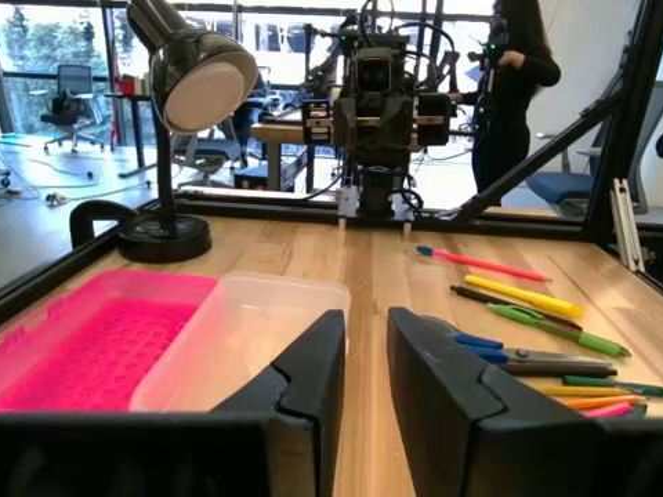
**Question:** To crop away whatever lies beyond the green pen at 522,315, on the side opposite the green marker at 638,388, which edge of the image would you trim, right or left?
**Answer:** left

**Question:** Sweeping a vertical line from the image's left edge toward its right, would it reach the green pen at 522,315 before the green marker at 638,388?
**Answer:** yes

